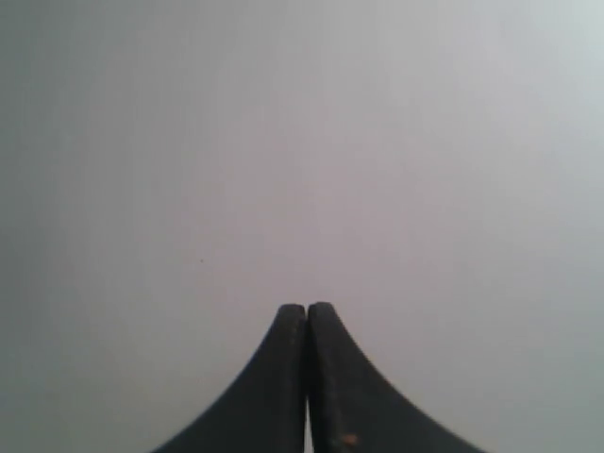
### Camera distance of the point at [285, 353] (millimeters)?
The depth of the point at [285, 353] is 90 mm.

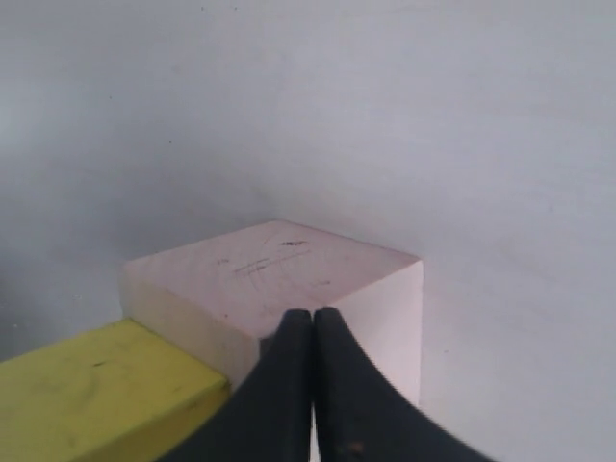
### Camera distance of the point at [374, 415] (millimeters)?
The depth of the point at [374, 415] is 72 mm.

